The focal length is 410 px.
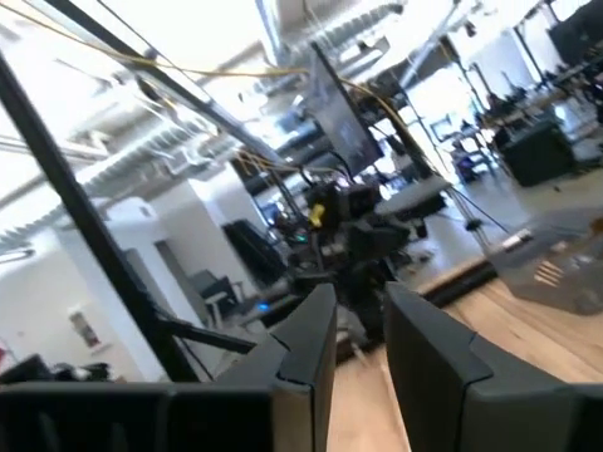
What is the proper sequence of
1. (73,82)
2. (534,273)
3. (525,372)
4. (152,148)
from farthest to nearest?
(152,148) → (73,82) → (534,273) → (525,372)

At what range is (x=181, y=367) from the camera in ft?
2.472

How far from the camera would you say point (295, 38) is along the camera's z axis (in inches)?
177.19

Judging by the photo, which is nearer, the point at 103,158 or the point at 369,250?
the point at 369,250

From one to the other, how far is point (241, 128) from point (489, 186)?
10.575ft

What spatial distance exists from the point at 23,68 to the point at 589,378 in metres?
3.684

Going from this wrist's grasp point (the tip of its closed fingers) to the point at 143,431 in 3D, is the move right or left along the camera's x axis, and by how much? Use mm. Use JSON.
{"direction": "left", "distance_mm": 30}

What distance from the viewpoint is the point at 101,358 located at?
4.352 m

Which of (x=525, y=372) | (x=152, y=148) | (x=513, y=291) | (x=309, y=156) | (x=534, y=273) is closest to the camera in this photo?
(x=525, y=372)

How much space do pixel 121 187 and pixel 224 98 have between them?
162.7 cm

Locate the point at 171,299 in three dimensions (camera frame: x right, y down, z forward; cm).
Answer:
(-155.4, 88.5, 499.0)

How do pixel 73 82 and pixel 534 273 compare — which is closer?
pixel 534 273

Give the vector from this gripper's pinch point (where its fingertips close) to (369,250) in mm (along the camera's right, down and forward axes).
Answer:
(80, 15, 462)

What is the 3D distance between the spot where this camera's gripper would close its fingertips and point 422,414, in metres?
0.035

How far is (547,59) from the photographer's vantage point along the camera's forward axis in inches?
176.44

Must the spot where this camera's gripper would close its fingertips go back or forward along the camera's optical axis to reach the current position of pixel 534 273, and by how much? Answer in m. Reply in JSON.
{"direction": "forward", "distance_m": 0.407}

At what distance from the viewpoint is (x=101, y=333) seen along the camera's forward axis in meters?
4.385

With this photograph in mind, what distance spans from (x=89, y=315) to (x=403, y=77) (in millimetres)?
4581

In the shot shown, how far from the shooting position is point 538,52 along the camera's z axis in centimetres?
450.7

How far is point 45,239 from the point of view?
4.409m

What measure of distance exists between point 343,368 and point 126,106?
411.7 cm

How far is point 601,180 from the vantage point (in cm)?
349.1

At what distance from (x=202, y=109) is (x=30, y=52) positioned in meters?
1.744

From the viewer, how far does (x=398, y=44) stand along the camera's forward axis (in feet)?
16.546

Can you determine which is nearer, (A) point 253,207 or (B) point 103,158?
(B) point 103,158

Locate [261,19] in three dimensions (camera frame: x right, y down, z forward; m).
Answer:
(-0.346, -1.843, 3.655)

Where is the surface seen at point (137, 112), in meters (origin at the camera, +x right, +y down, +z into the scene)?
(-1.682, -1.173, 4.298)
